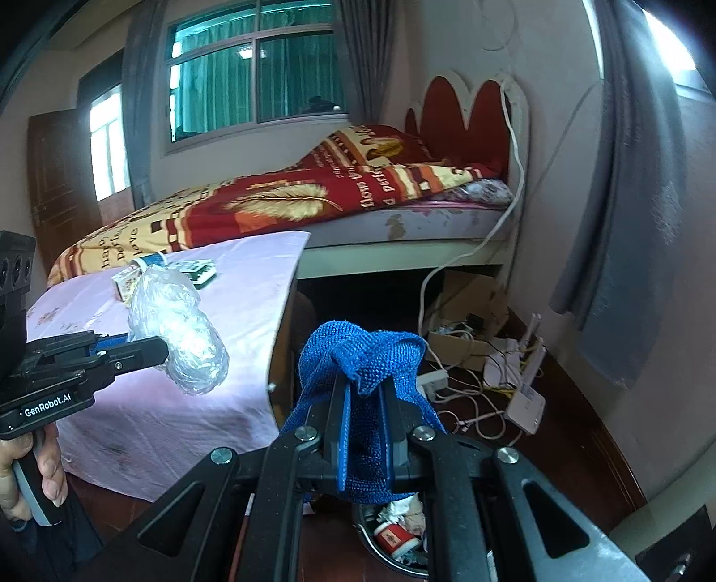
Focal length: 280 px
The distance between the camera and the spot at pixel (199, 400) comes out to 24 cm.
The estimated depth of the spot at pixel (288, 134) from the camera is 174 cm.
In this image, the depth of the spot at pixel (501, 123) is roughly 70 cm.
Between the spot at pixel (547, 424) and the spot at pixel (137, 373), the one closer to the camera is the spot at pixel (137, 373).
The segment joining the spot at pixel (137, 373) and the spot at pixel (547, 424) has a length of 92 cm.
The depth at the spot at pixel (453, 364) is 82 cm.
